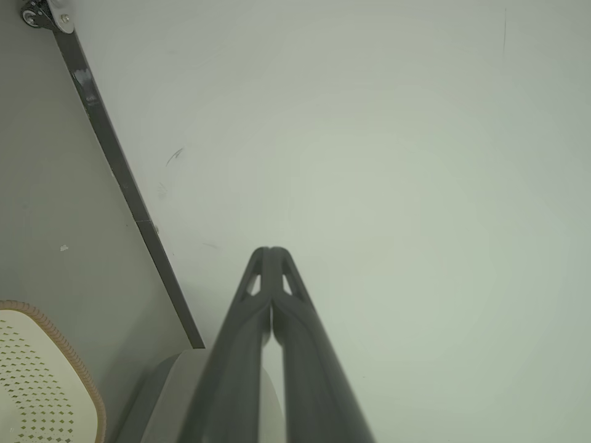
[request] Can you tell if the white wall at x=436, y=185 is closer to the camera than the spot at pixel x=481, y=358? Answer yes or no.
[reply] Yes.
[request] Work out how far the spot at pixel x=232, y=157 is from the camera's viewpoint. Give it in centimeters.
[reply] 68.5
[request] Depth order question: does the spot at pixel x=215, y=213 come after the spot at pixel x=248, y=39 going away from the camera? Answer yes or no.
[reply] Yes.
[request] How far is the white wall at x=436, y=185 located from the spot at pixel x=481, y=358? Give it in centimeters.
[reply] 63.6
